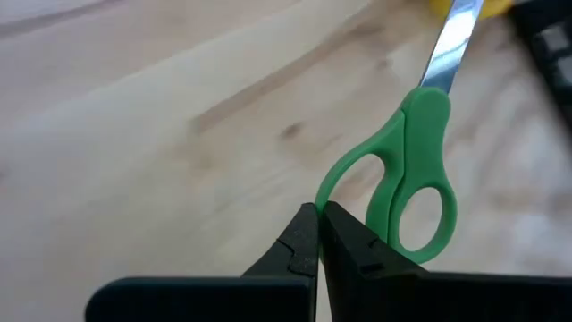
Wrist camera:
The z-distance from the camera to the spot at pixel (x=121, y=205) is 174 mm.
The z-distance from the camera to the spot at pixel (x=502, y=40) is 452 mm.
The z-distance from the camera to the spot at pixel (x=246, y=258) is 203 mm.
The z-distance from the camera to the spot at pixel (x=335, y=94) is 269 mm.
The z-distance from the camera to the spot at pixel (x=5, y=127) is 156 mm.
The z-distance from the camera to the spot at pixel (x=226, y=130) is 214 mm.
